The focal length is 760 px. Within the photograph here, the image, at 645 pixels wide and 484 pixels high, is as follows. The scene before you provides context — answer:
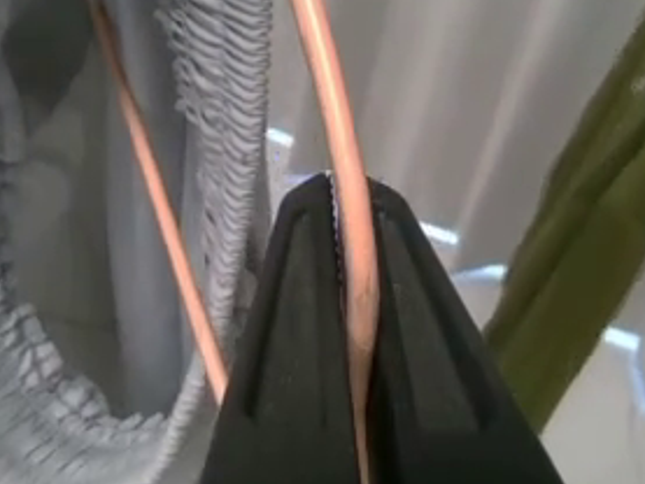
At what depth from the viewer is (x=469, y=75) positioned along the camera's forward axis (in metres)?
1.35

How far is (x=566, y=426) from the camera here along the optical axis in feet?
4.42

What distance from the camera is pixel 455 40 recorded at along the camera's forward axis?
4.375 feet

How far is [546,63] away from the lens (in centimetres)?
124.6

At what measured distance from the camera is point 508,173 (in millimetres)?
1393

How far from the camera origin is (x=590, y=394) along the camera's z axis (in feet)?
4.61
